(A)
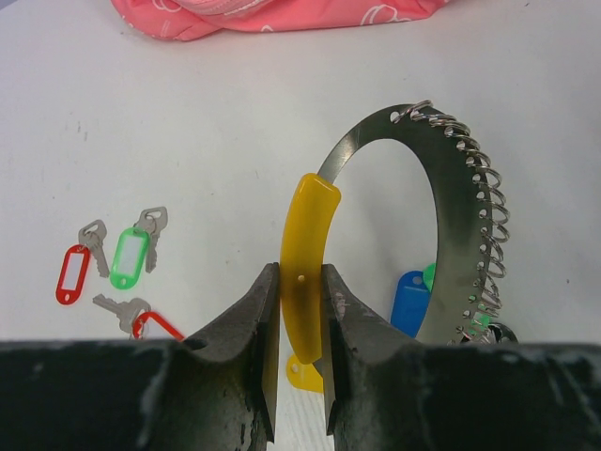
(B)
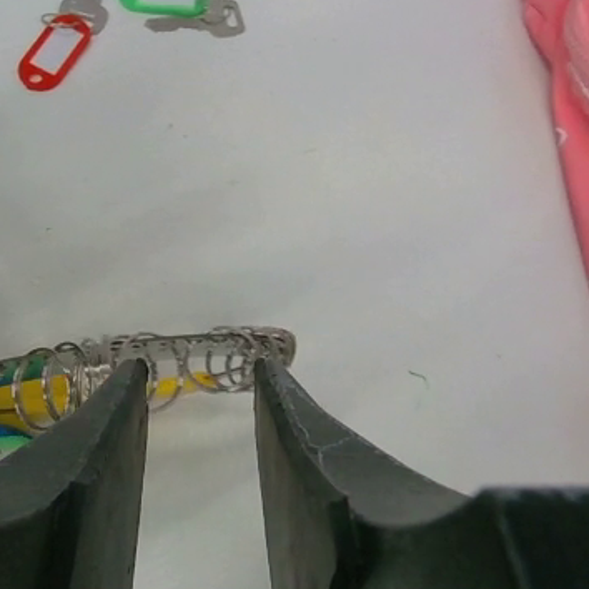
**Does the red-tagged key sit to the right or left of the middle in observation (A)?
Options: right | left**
left

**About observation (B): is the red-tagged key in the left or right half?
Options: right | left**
left

